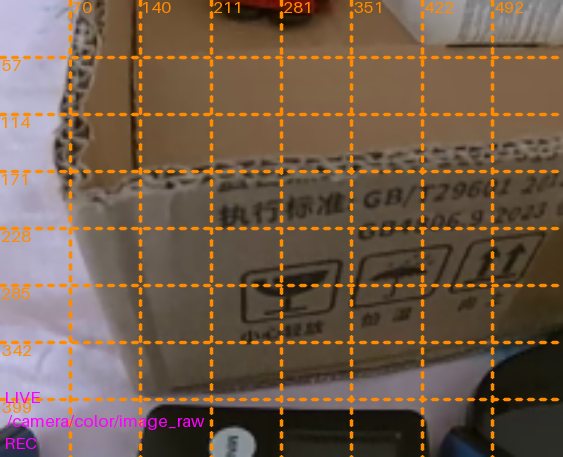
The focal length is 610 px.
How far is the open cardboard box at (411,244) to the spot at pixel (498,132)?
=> about 10.7 cm
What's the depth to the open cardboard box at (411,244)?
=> about 12.0 cm
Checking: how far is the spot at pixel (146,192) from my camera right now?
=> about 9.5 cm
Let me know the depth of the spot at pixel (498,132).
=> about 20.6 cm
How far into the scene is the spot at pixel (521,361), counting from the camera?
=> about 15.4 cm
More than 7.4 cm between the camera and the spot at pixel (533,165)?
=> yep
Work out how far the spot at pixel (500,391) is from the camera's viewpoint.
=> about 14.7 cm
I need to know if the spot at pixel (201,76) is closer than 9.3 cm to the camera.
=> nope
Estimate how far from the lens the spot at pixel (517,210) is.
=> about 11.8 cm
